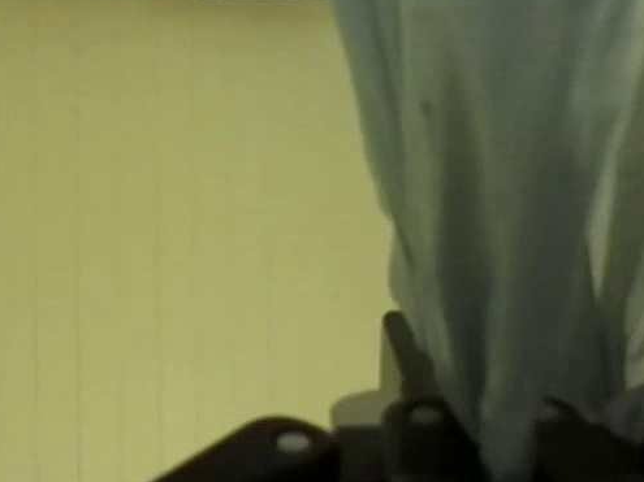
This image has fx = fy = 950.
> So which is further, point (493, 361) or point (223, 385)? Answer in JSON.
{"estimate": "point (223, 385)"}
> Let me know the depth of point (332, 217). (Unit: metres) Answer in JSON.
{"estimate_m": 2.05}
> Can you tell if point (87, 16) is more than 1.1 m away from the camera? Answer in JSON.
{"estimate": true}
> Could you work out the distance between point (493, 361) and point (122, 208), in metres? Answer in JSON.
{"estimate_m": 1.76}
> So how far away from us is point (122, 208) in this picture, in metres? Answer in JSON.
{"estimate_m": 1.84}
